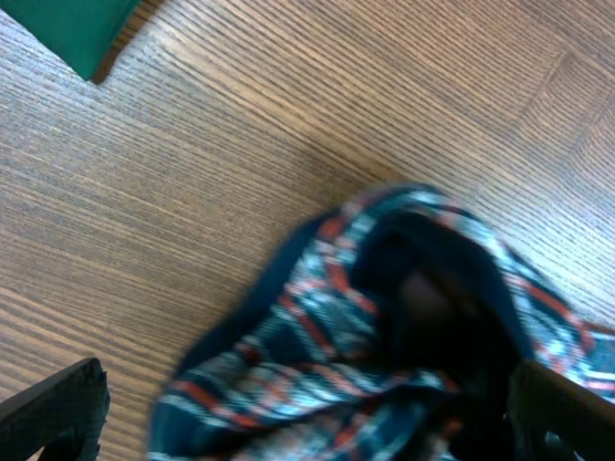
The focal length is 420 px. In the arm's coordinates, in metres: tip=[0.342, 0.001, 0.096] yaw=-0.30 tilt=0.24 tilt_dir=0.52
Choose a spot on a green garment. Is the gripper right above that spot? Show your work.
Green garment: pixel (75, 26)
Going straight down, the gripper lands at: (272, 240)
Error right in the picture ≈ -0.070 m
Error up in the picture ≈ 0.087 m
Picture right, in the arm's axes = (cos(yaw), sin(yaw)) = (cos(-0.30), sin(-0.30)) = (0.955, -0.296)
Picture up, in the arm's axes = (-sin(yaw), cos(yaw)) = (0.296, 0.955)
Move = error right × picture right + error up × picture up = -0.070 × (0.955, -0.296) + 0.087 × (0.296, 0.955) = (-0.041, 0.104) m
Target = tip + move = (0.342, 0.001) + (-0.041, 0.104) = (0.301, 0.105) m
Distance to move = √((-0.041)² + 0.104²) = 0.112 m
Lined up (within 0.02 m)? 0.112 ≥ 0.02, so no
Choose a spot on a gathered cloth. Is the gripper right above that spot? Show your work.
Gathered cloth: pixel (317, 358)
Going straight down, the gripper lands at: (272, 240)
Error right in the picture ≈ 0.019 m
Error up in the picture ≈ -0.053 m
Picture right, in the arm's axes = (cos(yaw), sin(yaw)) = (cos(-0.30), sin(-0.30)) = (0.955, -0.296)
Picture up, in the arm's axes = (-sin(yaw), cos(yaw)) = (0.296, 0.955)
Move = error right × picture right + error up × picture up = 0.019 × (0.955, -0.296) + (-0.053) × (0.296, 0.955) = (0.002, -0.056) m
Target = tip + move = (0.342, 0.001) + (0.002, -0.056) = (0.344, -0.055) m
Distance to move = √(0.002² + (-0.056)²) = 0.056 m
Lined up (within 0.02 m)? 0.056 ≥ 0.02, so no
